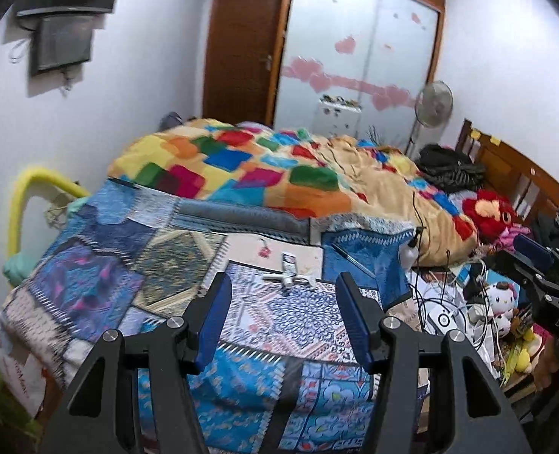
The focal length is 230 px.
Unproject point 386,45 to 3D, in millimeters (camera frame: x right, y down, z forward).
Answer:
(982, -1667, 1482)

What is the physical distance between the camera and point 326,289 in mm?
435

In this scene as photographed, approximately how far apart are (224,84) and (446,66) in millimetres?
2444

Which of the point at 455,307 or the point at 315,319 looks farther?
the point at 455,307

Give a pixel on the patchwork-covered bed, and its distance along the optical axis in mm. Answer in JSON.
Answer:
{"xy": [106, 278], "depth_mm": 357}

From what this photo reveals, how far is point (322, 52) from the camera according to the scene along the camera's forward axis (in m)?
1.601

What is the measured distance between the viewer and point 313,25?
143.9cm

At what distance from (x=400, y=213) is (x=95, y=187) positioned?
164.7 centimetres

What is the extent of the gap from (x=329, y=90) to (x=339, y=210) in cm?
174.5

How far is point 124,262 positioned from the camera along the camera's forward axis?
1.348 feet

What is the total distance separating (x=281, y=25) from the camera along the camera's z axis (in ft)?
4.728

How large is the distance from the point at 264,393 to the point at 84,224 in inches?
23.41

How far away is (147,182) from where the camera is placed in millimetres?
643

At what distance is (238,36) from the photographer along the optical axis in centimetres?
194.8

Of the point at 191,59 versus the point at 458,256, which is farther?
the point at 191,59

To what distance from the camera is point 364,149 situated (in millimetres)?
1176

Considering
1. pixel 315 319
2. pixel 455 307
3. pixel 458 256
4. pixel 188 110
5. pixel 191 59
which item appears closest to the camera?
pixel 315 319

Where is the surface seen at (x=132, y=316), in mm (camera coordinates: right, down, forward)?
(-262, 162, 332)
